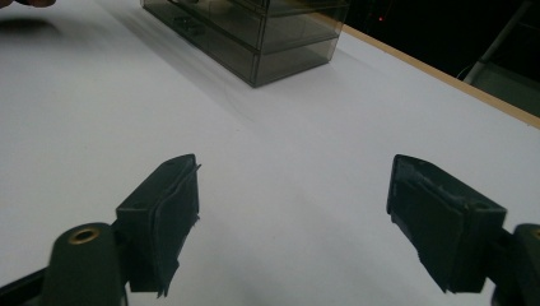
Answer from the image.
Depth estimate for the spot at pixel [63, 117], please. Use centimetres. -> The depth is 20.2 cm.
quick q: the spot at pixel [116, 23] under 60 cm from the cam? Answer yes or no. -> yes
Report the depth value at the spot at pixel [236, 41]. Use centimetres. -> Close to 26.8 cm.
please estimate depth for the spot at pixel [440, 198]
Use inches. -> About 2.9 in from the camera.
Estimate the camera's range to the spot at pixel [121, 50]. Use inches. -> Approximately 11.3 in.
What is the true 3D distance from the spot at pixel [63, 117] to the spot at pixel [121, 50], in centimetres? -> Estimated: 11.9 cm.
